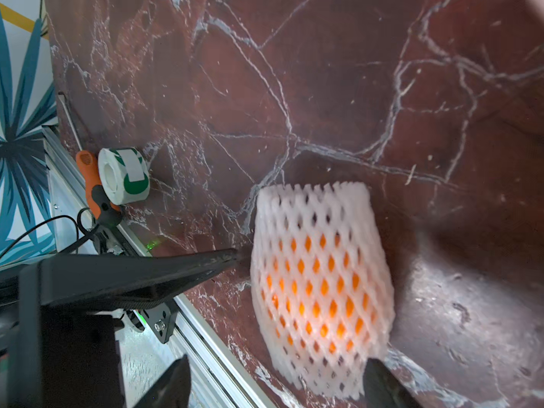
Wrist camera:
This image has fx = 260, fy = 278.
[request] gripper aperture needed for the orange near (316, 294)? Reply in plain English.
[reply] Side to side, the width of the orange near (316, 294) is about 6.9 centimetres.
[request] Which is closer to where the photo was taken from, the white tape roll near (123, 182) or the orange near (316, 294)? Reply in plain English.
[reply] Of the white tape roll near (123, 182) and the orange near (316, 294), the one in front from the camera's view is the orange.
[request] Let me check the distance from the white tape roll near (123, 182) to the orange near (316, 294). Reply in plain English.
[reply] The distance from the white tape roll near (123, 182) to the orange near (316, 294) is 22.5 centimetres.
